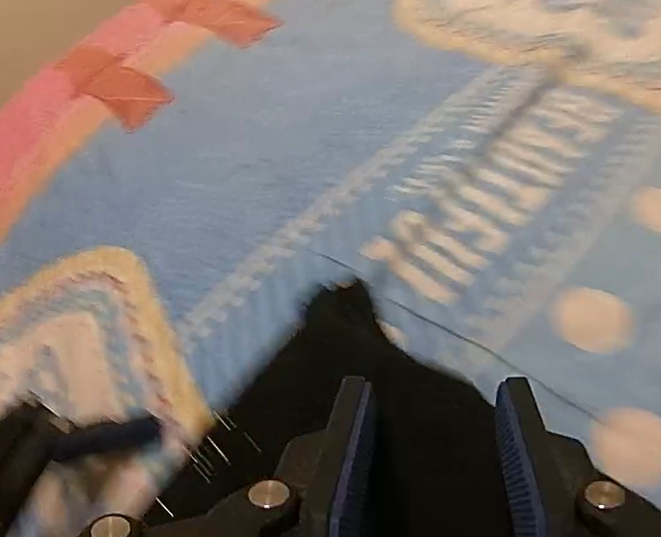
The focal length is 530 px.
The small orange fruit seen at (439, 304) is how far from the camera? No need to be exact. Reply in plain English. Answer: This photo doesn't show any small orange fruit.
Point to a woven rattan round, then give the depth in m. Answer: I don't see any woven rattan round in this image.
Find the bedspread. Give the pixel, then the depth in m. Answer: (511, 143), 0.27m
